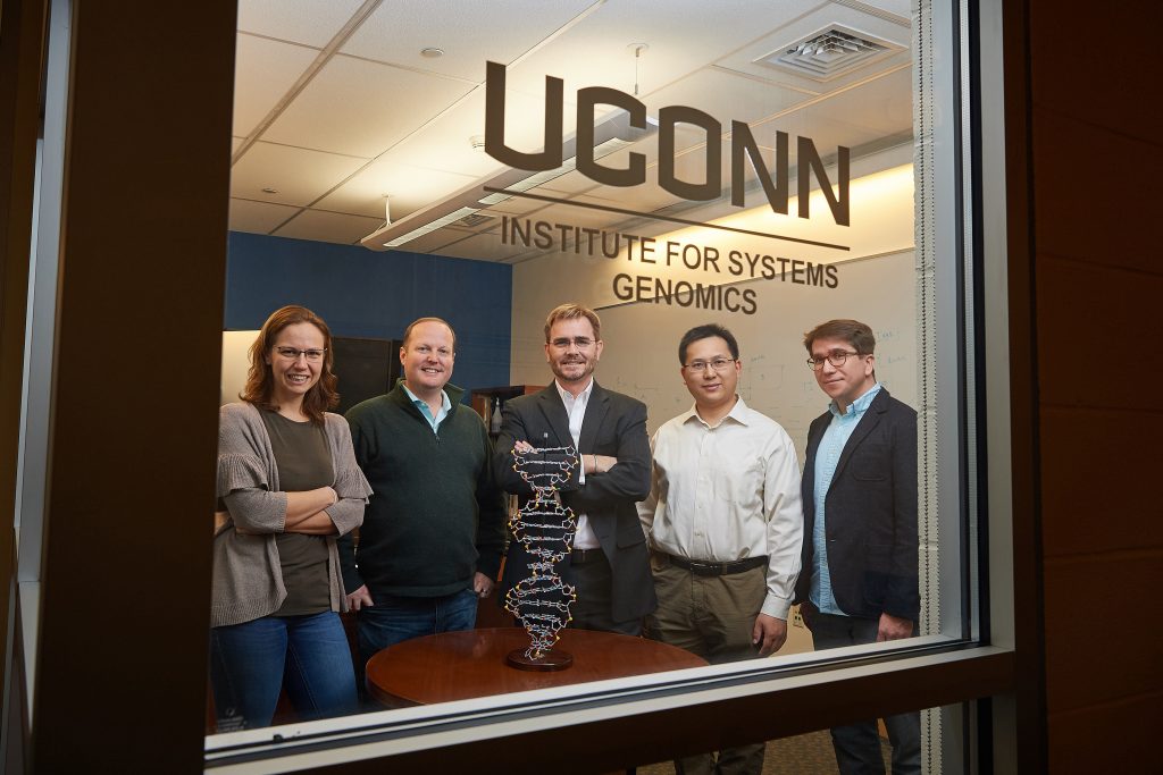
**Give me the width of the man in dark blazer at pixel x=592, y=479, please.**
0.5 metres

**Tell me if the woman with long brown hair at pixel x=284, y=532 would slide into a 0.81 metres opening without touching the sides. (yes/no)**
yes

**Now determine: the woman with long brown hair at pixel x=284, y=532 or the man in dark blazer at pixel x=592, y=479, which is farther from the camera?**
the man in dark blazer

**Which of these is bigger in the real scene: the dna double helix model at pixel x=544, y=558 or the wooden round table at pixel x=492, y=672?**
the wooden round table

